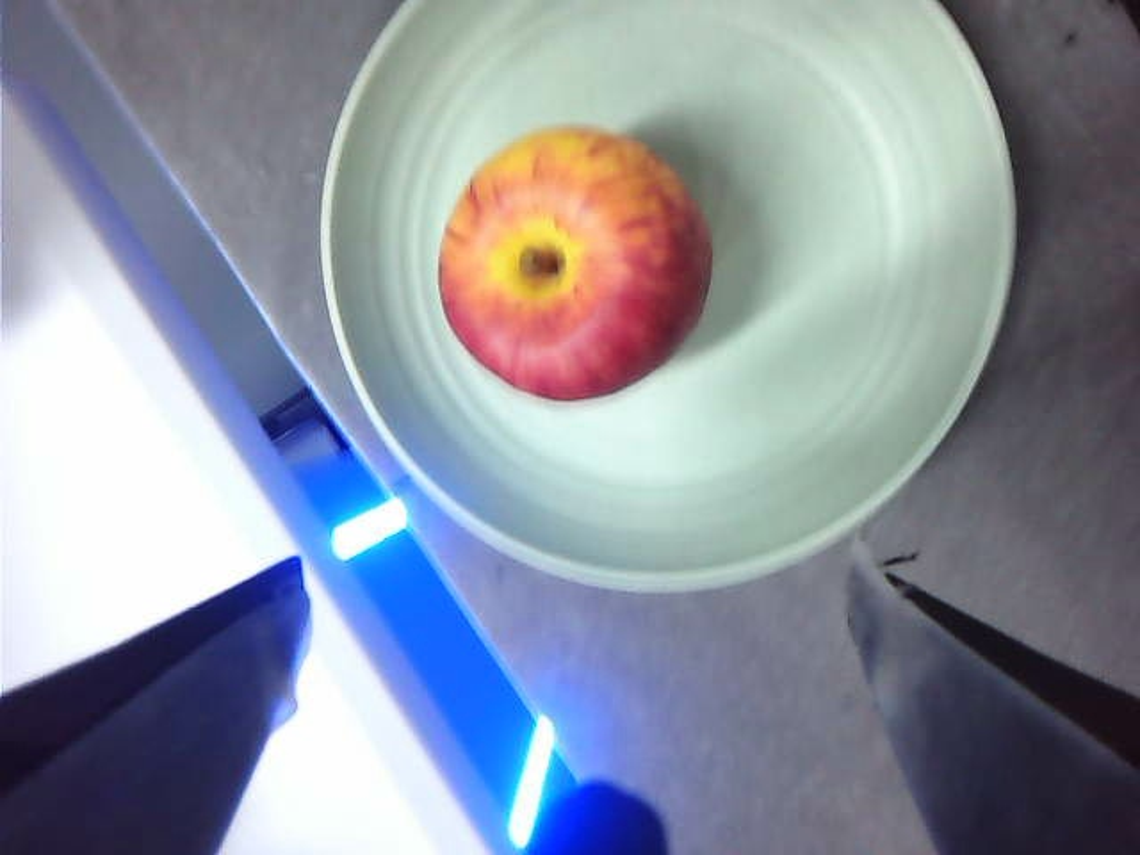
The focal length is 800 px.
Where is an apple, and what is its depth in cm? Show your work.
Position in the image: (576, 262)
Edge pixels: (485, 368), (660, 158)
Apparent span = sqrt((660 - 485)**2 + (368 - 158)**2) = 273 px
Physical span ~ 7.0 cm
Depth = focal length * physical span / apparent span = 800 * 7.0 / 273 = 20.5 cm
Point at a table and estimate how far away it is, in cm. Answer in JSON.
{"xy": [1050, 588], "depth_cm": 25.5}
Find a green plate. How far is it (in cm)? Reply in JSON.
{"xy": [839, 430], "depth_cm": 24.9}
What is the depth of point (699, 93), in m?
0.244
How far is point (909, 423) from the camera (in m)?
0.238
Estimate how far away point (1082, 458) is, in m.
0.246
